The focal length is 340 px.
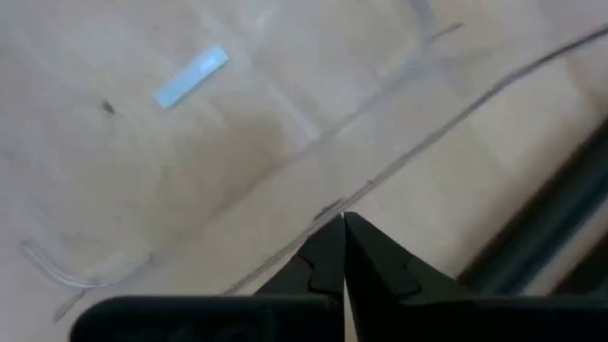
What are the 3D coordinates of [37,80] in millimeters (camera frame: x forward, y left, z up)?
(149, 118, 40)

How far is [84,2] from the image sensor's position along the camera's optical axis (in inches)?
5.90

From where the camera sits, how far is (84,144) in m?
0.153

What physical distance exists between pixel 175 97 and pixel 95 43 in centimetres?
4.2

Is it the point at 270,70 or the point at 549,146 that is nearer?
the point at 270,70

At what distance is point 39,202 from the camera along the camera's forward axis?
0.152 m

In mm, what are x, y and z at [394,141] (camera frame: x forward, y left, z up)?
(172, -46, 15)

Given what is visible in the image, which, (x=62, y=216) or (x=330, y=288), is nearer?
(x=330, y=288)

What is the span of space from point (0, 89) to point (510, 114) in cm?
24.7

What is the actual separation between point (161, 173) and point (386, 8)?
0.137 m

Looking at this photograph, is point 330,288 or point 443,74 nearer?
point 330,288

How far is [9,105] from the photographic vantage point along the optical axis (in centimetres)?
14.8

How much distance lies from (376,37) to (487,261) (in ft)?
0.431

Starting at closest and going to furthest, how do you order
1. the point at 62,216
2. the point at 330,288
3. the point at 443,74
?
1. the point at 330,288
2. the point at 62,216
3. the point at 443,74

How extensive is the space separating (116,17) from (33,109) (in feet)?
0.181

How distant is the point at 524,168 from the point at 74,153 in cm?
22.8

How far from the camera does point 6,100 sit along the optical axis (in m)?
0.148

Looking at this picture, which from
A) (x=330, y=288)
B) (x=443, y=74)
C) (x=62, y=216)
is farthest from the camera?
(x=443, y=74)

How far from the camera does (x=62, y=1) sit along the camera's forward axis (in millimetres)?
149

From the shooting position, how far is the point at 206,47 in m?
0.158

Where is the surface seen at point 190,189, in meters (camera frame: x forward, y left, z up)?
(0.160, 0.054, -0.009)

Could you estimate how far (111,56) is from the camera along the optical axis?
0.501 feet

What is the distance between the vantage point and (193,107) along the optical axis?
15.8cm
